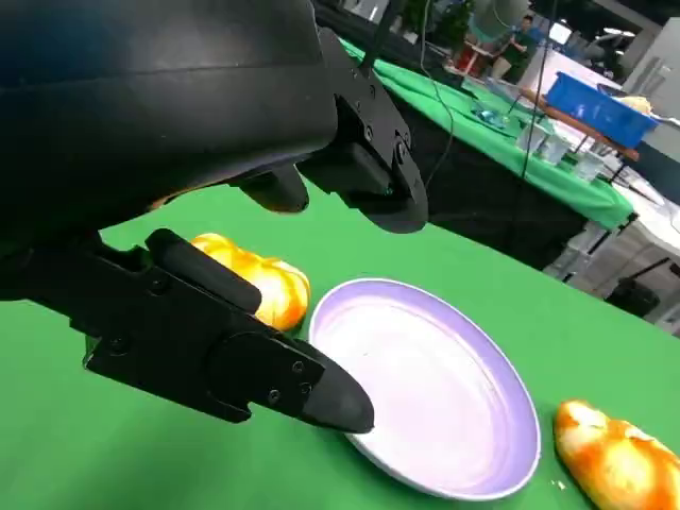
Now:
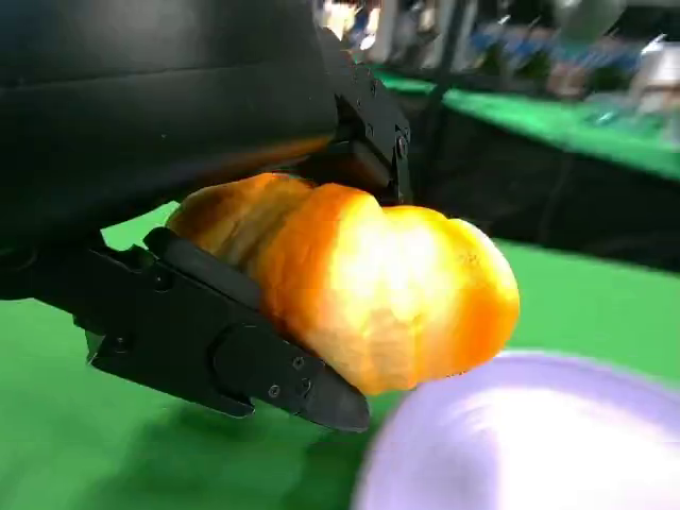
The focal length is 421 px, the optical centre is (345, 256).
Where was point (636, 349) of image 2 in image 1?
[447, 287]
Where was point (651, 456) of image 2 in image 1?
[432, 334]
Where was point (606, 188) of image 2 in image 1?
[472, 170]
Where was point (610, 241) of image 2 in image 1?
[467, 210]
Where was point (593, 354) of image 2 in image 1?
[423, 287]
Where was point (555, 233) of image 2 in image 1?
[431, 196]
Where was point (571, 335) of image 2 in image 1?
[414, 275]
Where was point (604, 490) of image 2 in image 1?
[407, 345]
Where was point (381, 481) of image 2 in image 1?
[311, 329]
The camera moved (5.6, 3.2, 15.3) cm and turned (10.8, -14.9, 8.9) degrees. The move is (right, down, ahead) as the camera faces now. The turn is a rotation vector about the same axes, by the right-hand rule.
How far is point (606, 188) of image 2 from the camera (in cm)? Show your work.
Same point in image 1: (472, 170)
Lens distortion: small
Without the rotation = (472, 170) rotated by (-10.8, 14.9, -8.9) degrees = (588, 216)
Parallax in y = 216 - 188 = 28 px
Pixels from centre = 216 - 256 = -40 px
Depth = (focal length · move down - pixels from centre · move ahead) / parallax = (421 · 3.2 - (-40) · 15.3) / 28 = (1347.2 - (-612)) / 28 = 1959.2 / 28 = 70.0 cm
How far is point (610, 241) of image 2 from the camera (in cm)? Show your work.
Same point in image 1: (467, 210)
Lens distortion: small
Without the rotation = (467, 210) rotated by (-10.8, 14.9, -8.9) degrees = (593, 259)
Parallax in y = 259 - 241 = 18 px
Pixels from centre = 259 - 256 = 3 px
Depth = (focal length · move down - pixels from centre · move ahead) / parallax = (421 · 3.2 - 3 · 15.3) / 18 = (1347.2 - 45.9) / 18 = 1301.3 / 18 = 72.3 cm
